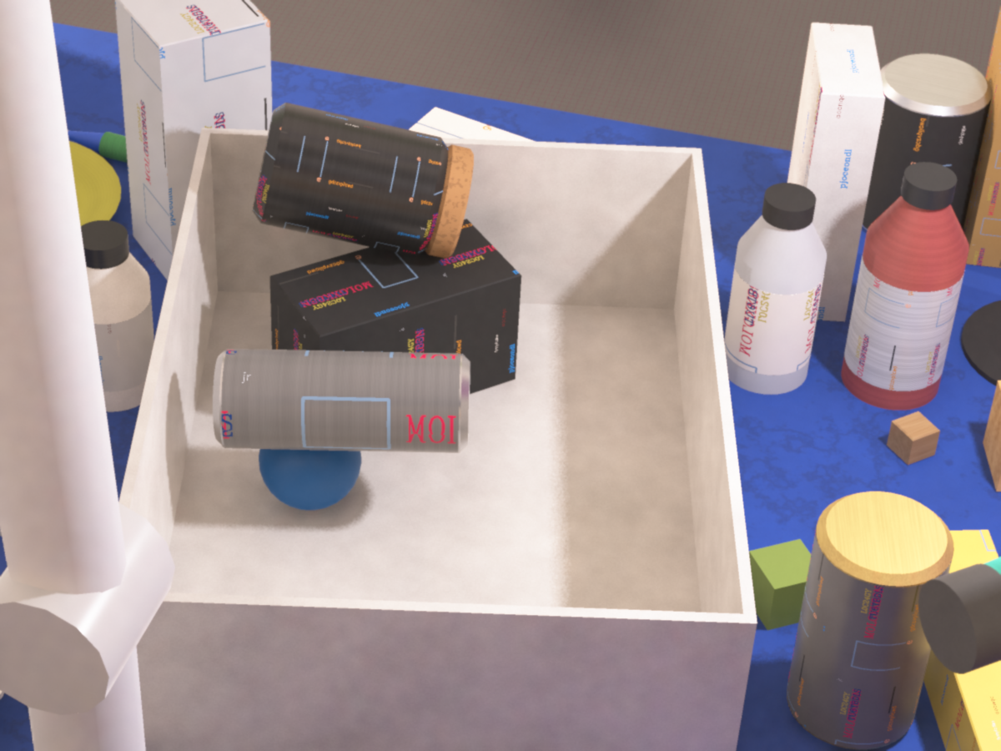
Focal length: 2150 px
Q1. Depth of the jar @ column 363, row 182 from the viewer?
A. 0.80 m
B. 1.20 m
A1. B. 1.20 m

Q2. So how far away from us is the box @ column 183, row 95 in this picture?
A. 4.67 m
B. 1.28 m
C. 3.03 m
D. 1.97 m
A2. B. 1.28 m

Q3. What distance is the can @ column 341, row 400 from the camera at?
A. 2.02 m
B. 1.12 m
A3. B. 1.12 m

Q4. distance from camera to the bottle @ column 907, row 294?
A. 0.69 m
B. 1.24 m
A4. B. 1.24 m

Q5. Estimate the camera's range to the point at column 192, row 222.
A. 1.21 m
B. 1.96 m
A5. A. 1.21 m

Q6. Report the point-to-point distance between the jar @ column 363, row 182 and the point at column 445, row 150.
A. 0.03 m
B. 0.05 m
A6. B. 0.05 m

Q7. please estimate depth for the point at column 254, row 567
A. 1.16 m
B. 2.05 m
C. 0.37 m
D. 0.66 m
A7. A. 1.16 m

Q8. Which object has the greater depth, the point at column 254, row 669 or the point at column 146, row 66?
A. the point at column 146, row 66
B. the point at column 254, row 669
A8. A. the point at column 146, row 66

